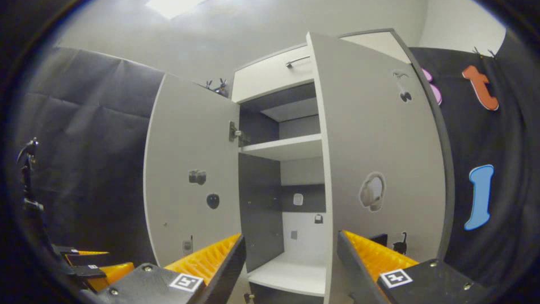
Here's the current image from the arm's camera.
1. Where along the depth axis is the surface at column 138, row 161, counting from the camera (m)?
0.534 m
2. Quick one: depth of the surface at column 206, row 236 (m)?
0.362 m
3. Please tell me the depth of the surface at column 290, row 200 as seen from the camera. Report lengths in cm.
68.8 cm
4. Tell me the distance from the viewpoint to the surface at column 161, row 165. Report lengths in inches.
12.3 in
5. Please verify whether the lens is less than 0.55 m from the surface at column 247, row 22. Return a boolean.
False
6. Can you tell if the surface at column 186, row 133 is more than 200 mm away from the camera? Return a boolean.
True
